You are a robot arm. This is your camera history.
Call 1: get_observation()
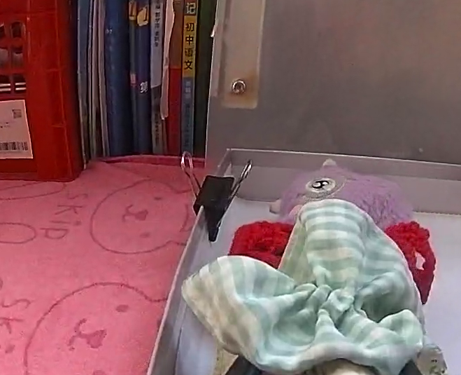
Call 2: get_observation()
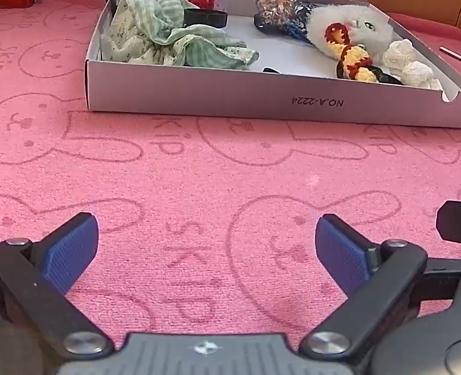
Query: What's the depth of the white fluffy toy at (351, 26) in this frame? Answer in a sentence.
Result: As far as I can tell, the white fluffy toy at (351, 26) is 34.0cm from the camera.
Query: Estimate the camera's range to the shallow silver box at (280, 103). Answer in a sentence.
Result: The scene depth at the shallow silver box at (280, 103) is 25.9cm.
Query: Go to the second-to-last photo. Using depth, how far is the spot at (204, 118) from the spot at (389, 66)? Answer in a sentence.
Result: Measured point to point, the spot at (204, 118) and the spot at (389, 66) are 12.7cm apart.
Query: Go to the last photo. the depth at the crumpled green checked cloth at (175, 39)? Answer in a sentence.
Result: The camera is separated from the crumpled green checked cloth at (175, 39) by 27.1cm.
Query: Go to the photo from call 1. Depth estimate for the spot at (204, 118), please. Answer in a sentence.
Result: The range from the camera to the spot at (204, 118) is 35.4cm.
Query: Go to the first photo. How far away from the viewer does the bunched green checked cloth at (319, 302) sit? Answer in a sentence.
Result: Measured from the camera, the bunched green checked cloth at (319, 302) is 13.3cm away.
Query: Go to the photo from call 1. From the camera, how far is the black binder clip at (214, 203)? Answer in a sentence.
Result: From the lens, the black binder clip at (214, 203) is about 25.0cm away.
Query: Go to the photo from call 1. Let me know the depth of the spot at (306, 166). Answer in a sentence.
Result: The spot at (306, 166) sits 30.4cm from the camera.
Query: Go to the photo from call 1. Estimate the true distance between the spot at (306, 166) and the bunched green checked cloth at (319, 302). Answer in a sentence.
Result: The actual distance between the spot at (306, 166) and the bunched green checked cloth at (319, 302) is close to 17.7cm.
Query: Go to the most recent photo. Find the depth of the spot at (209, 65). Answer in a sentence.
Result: Relative to the camera, the spot at (209, 65) sits at a depth of 26.8cm.
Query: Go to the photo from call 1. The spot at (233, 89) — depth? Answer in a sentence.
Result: As far as I can tell, the spot at (233, 89) is 31.5cm from the camera.
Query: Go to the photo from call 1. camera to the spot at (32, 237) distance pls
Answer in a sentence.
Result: From where the picture was taken, the spot at (32, 237) is about 28.6cm away.
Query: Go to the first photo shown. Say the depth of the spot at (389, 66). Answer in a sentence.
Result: Measured from the camera, the spot at (389, 66) is 30.7cm away.
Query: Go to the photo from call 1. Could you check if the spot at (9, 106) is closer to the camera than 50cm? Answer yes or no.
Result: Yes
